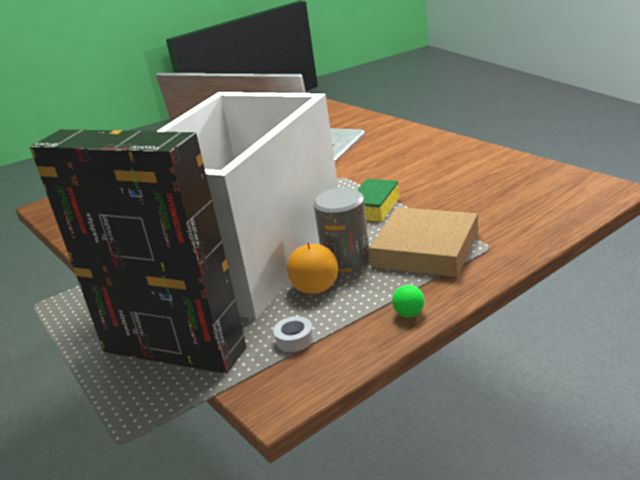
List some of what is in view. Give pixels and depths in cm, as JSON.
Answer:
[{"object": "box", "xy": [144, 244], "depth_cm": 82.3}, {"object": "sponge", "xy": [379, 197], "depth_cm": 118.1}]

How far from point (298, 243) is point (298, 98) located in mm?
232

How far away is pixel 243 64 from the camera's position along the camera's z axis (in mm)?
3856

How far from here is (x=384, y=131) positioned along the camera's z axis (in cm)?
154.0

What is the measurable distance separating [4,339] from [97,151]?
1763 millimetres

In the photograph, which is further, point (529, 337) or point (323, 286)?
point (529, 337)

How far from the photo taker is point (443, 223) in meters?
1.07

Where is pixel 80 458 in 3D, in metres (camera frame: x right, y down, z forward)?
(-0.603, 0.551, 1.779)

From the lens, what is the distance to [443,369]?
188.4cm

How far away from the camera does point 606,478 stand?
1512 mm

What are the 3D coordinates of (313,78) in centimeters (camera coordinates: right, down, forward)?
(-3.8, -95.5, 417.6)

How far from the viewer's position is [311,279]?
979 mm

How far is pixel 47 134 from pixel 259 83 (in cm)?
286.0

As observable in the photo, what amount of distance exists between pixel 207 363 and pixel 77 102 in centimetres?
327.2

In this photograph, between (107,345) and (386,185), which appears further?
(386,185)

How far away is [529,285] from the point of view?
1.00m

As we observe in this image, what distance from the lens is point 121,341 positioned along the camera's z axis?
93.4 cm

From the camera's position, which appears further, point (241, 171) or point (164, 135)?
point (241, 171)
